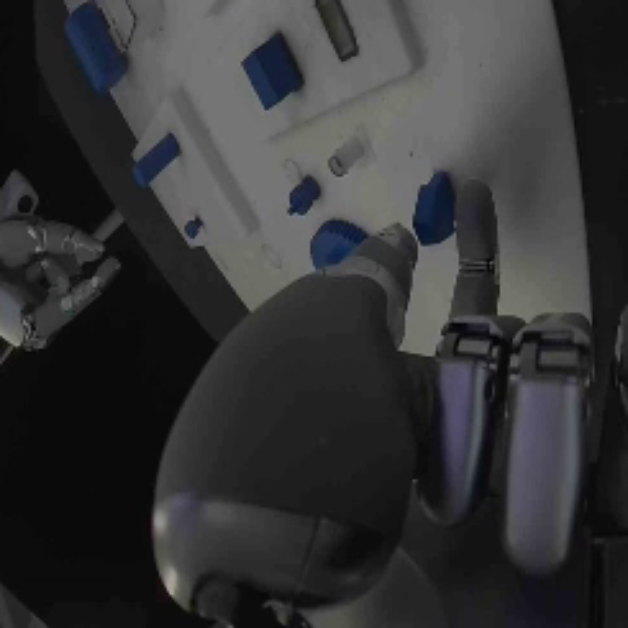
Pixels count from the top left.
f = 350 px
(1) How much farther into the scene does the point at (303, 170) lie than the point at (398, 119)?
Solution: Approximately 6 cm
(2) Who is nearer to the camera, the point at (465, 201) or the point at (126, 60)?
Solution: The point at (465, 201)
(3) Along the camera's viewing axis, how much farther is the point at (193, 262) than the point at (398, 16)?
Solution: Approximately 36 cm
(4) Please report the distance between the lens and the point at (244, 229).
Solution: Approximately 27 cm
(5) Calculate the distance from the point at (303, 170) to the point at (398, 119).
Solution: Approximately 8 cm
